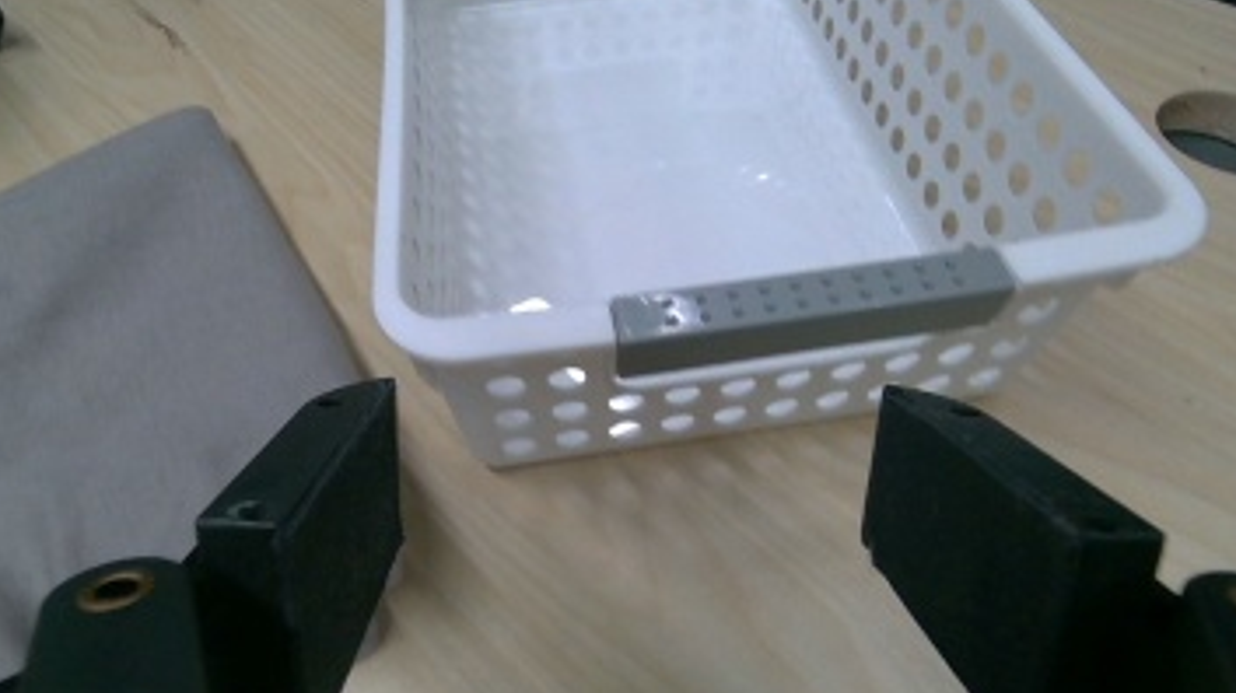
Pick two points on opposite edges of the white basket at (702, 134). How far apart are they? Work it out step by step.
Actual size ≈ 17.2 cm
Opposite edges: (379, 210), (1202, 210)
Size in the image = 1202 - 379 = 823 px
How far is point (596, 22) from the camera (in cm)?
33.9
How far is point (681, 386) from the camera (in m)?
0.183
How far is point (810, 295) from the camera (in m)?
0.152
